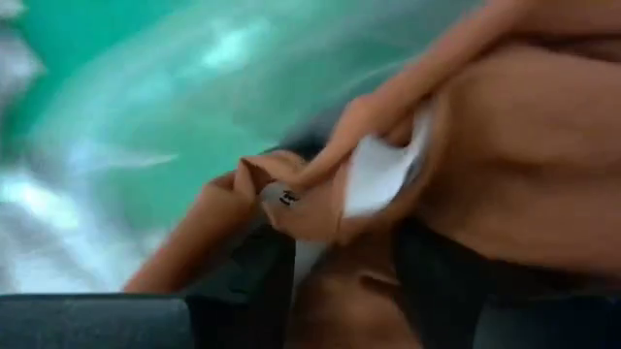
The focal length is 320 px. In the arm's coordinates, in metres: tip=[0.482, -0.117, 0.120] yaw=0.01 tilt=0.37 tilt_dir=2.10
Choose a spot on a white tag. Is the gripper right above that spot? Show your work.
White tag: pixel (374, 174)
Spot straight below the gripper: (342, 232)
Offset right in the picture ≈ 0.011 m
Offset up in the picture ≈ 0.020 m
Picture right, in the arm's axes = (cos(yaw), sin(yaw)) = (cos(0.01), sin(0.01)) = (1.000, 0.010)
Picture up, in the arm's axes = (-sin(yaw), cos(yaw)) = (-0.010, 1.000)
Move = offset right × picture right + offset up × picture up = 0.011 × (1.000, 0.010) + 0.020 × (-0.010, 1.000) = (0.011, 0.020) m
Target = tip + move = (0.482, -0.117) + (0.011, 0.020) = (0.493, -0.097) m
Length of the move = √(0.011² + 0.020²) = 0.023 m
Lined up (within 0.02 m)? 0.023 ≥ 0.02, so no
